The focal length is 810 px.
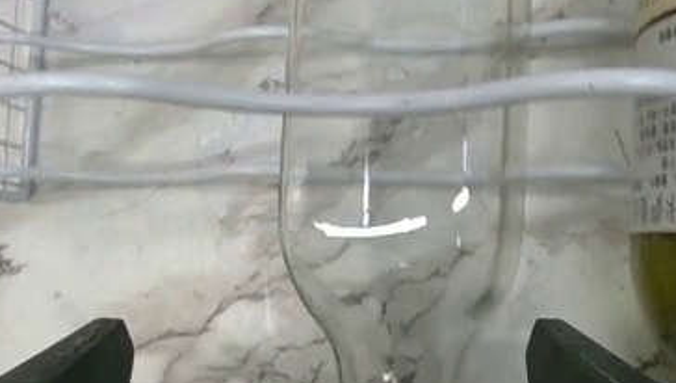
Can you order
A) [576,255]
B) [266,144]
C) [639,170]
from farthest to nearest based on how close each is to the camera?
[266,144] > [576,255] > [639,170]

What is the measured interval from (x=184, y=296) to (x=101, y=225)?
38mm

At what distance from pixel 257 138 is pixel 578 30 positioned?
0.335ft

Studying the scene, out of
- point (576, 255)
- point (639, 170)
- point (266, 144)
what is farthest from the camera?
point (266, 144)

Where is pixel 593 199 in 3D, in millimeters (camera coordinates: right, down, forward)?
(73, 3, 229)

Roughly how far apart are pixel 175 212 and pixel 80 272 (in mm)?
38

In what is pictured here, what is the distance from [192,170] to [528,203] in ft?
0.346

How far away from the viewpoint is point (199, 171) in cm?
25.9

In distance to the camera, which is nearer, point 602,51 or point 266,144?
point 602,51

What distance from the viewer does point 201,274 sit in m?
0.255

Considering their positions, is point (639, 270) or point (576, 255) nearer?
point (639, 270)

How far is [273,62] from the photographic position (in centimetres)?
25.7

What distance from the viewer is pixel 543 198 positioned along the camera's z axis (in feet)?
0.762

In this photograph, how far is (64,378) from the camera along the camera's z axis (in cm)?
11.4

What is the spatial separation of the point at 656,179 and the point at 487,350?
8.2cm

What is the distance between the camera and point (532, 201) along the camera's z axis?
233 millimetres

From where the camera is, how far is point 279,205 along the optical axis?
247mm

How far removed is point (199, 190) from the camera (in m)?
0.258

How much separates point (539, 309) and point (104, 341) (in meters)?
0.135

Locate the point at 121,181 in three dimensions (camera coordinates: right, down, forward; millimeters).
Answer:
(-70, -3, 265)

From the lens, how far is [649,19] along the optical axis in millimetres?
179

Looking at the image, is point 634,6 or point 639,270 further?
point 634,6

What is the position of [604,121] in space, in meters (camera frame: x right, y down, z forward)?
(0.077, -0.020, 0.231)
